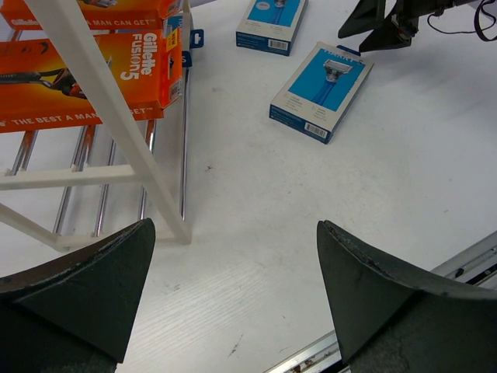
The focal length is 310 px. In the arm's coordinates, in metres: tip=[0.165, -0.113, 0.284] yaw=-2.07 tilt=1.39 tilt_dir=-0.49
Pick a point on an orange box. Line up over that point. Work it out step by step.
Orange box: at (42, 97)
Going straight down, the gripper lands at: (244, 307)
Error right in the picture ≈ -0.181 m
Error up in the picture ≈ 0.142 m
Picture right, in the arm's axes = (cos(yaw), sin(yaw)) = (cos(-2.07), sin(-2.07)) = (-0.479, -0.878)
Picture up, in the arm's axes = (-sin(yaw), cos(yaw)) = (0.878, -0.479)
Move = error right × picture right + error up × picture up = -0.181 × (-0.479, -0.878) + 0.142 × (0.878, -0.479) = (0.211, 0.091) m
Goal = tip + move = (0.165, -0.113) + (0.211, 0.091) = (0.376, -0.022) m
Length of the move = √(0.211² + 0.091²) = 0.230 m
Lined up to begin with (within 0.02 m)? 0.230 ≥ 0.02, so no
